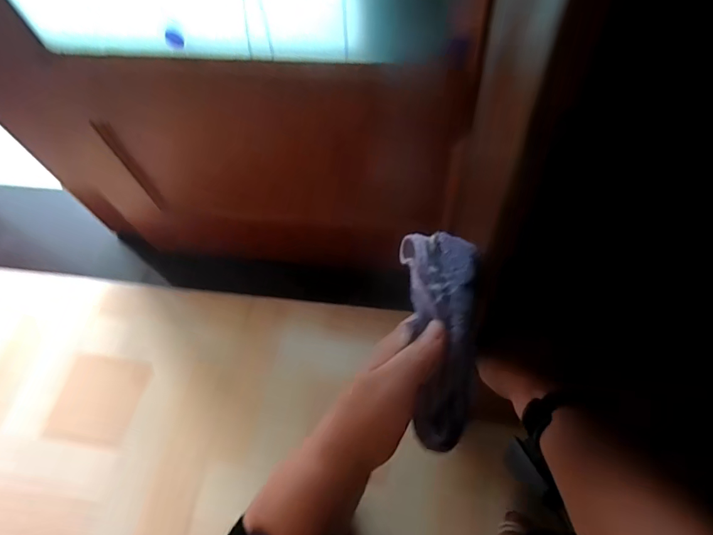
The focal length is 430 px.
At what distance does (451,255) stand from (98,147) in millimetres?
815

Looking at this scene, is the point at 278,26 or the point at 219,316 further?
the point at 219,316

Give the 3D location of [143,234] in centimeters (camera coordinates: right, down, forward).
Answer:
(-51.0, -7.9, 107.6)

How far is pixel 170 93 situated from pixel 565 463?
0.909m

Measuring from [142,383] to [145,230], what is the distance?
363mm

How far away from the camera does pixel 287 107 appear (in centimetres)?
102.1

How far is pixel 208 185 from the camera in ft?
3.433

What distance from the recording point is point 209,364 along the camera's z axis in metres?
1.037

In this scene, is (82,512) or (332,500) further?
(82,512)

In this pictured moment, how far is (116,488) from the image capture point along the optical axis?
0.980 metres

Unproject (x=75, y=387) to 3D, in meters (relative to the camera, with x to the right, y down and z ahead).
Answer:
(-0.678, 0.290, 1.092)

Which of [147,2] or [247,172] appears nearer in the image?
[147,2]

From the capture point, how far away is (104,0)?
0.768 metres

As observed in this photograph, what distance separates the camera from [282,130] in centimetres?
104.6

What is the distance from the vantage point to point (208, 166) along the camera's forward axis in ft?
3.359

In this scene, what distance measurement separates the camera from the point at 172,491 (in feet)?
3.171

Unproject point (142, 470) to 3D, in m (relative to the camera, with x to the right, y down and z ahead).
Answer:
(-0.468, 0.448, 0.984)

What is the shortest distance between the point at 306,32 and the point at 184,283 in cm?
72.1

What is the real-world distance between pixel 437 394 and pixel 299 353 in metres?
0.849

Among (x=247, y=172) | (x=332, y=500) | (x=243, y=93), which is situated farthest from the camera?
(x=247, y=172)

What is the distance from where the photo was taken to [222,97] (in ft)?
3.104

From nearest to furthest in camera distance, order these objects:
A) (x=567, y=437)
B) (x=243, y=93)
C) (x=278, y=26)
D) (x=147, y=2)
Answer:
(x=567, y=437)
(x=278, y=26)
(x=147, y=2)
(x=243, y=93)

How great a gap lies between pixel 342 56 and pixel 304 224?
0.570m
